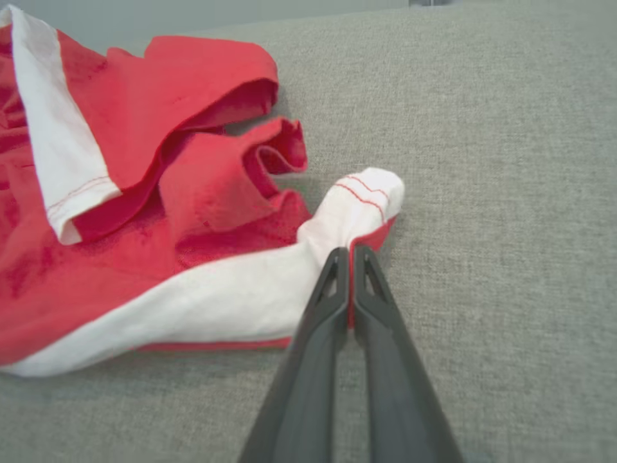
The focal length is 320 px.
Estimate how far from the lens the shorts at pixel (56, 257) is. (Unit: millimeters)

158 millimeters

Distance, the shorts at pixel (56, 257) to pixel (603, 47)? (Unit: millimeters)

320 millimeters

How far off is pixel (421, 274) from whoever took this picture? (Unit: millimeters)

120 millimeters

